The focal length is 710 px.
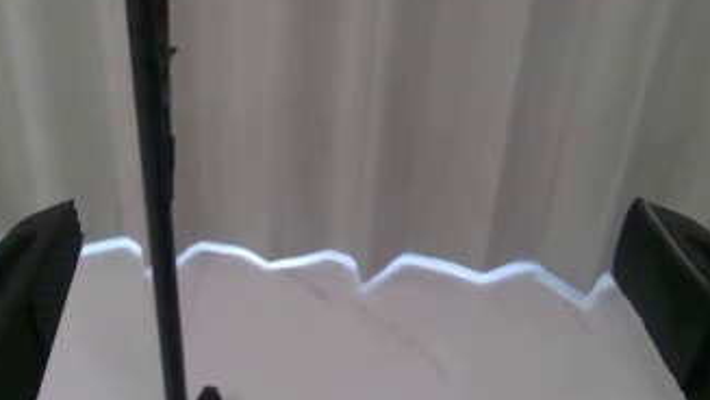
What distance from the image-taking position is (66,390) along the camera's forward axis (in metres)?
1.03

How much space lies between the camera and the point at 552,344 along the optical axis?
1238mm

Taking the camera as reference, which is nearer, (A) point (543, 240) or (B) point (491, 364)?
(B) point (491, 364)

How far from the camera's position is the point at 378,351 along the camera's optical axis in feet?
3.86

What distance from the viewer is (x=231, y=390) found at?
3.495 feet

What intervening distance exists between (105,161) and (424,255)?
24.96 inches

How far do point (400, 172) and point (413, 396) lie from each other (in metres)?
0.41

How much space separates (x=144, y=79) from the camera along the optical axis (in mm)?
566

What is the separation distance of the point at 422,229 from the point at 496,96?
29.3 centimetres

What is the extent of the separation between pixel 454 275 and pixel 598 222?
0.904 feet

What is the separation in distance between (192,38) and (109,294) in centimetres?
47.7

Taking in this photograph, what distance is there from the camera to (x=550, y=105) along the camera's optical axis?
4.096 feet

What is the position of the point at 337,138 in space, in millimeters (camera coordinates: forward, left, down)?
(1271, 33, -108)

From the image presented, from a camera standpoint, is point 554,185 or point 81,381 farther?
point 554,185

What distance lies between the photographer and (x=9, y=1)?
3.681 ft

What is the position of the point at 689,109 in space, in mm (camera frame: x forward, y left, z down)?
(1241, -559, -149)

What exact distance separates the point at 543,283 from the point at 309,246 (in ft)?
1.50

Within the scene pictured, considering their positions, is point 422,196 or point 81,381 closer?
point 81,381

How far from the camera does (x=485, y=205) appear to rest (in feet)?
4.33

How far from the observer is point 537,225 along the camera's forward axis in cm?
136.8

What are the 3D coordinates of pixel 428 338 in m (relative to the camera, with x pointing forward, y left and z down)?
(1.224, -0.127, 0.242)
